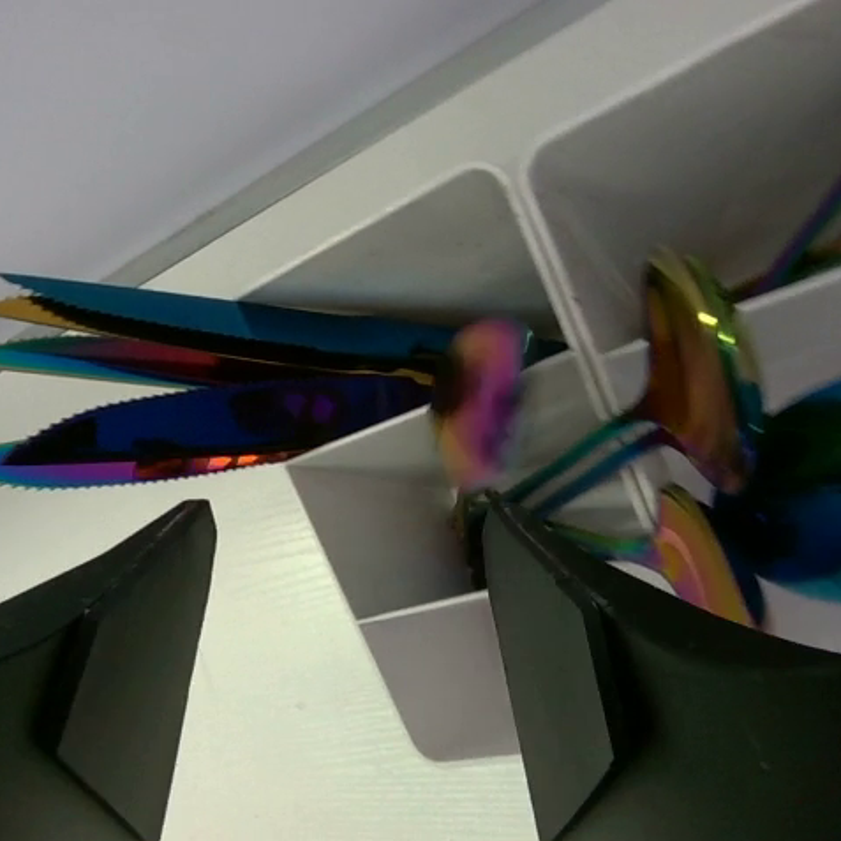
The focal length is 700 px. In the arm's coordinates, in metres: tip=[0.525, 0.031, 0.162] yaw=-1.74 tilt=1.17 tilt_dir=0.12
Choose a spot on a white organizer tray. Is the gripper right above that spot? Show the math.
White organizer tray: pixel (706, 163)
Spot straight below the gripper: (570, 545)
Error right in the picture ~ 0.072 m
Error up in the picture ~ 0.086 m
Picture right, in the arm's axes = (cos(yaw), sin(yaw)) = (cos(-1.74), sin(-1.74)) = (-0.168, -0.986)
Picture up, in the arm's axes = (-sin(yaw), cos(yaw)) = (0.986, -0.168)
Move = error right * picture right + error up * picture up = 0.072 * (-0.168, -0.986) + 0.086 * (0.986, -0.168) = (0.073, -0.085) m
New position = tip + move = (0.525, 0.031) + (0.073, -0.085) = (0.598, -0.054) m
Length of the move = sqrt(0.073**2 + (-0.085)**2) = 0.112 m
Lined up (within 0.02 m)? 0.112 >= 0.02, so no
